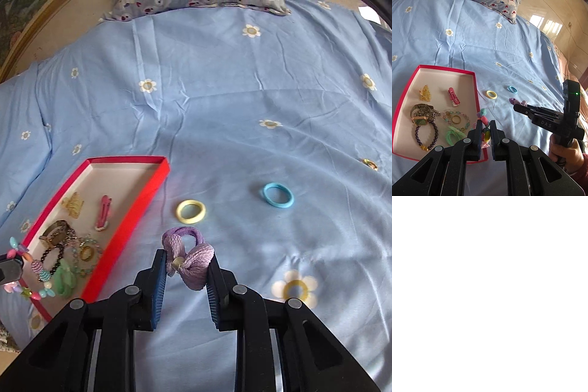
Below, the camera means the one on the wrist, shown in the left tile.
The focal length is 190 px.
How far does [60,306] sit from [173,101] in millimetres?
486

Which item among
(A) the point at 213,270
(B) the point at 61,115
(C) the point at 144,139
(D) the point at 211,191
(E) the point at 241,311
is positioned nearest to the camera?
(E) the point at 241,311

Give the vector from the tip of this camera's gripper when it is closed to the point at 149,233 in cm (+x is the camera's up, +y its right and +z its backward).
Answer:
(-0.2, -5.1, -9.7)

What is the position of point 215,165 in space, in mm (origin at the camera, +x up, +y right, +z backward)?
(49, 30, -290)

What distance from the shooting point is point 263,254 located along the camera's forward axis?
0.553ft

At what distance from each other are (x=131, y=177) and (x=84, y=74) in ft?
1.565

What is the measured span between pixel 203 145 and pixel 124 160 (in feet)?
0.490

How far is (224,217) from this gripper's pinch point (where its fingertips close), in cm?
9.9

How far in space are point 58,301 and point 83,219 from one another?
0.471 ft

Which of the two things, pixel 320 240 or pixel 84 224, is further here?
pixel 84 224

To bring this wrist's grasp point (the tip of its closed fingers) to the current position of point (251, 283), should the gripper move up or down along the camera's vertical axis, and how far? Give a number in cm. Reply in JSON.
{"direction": "down", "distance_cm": 3.5}

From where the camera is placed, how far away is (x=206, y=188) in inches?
10.34

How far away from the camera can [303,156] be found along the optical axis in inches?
9.61

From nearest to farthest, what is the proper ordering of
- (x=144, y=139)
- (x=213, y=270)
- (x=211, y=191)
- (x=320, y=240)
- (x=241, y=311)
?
(x=241, y=311) < (x=213, y=270) < (x=320, y=240) < (x=211, y=191) < (x=144, y=139)

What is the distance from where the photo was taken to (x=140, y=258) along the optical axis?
19.7 cm

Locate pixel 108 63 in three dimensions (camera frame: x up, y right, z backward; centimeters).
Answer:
(40.6, -25.2, -40.7)

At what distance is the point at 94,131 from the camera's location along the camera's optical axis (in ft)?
1.683

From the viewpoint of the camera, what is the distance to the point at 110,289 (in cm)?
17.2

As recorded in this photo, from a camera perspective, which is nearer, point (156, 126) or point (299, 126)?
point (299, 126)

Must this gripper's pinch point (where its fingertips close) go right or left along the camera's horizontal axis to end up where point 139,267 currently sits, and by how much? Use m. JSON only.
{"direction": "left", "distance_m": 0.055}

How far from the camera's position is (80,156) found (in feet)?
1.605

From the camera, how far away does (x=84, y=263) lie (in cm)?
20.3

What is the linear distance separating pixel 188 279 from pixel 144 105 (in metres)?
0.467

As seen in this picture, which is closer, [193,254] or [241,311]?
[241,311]

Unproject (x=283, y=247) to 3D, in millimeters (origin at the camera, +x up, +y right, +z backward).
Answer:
(-51, 88, -167)

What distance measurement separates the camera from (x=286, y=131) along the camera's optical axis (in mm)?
298

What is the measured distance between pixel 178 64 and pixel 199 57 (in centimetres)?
6.1
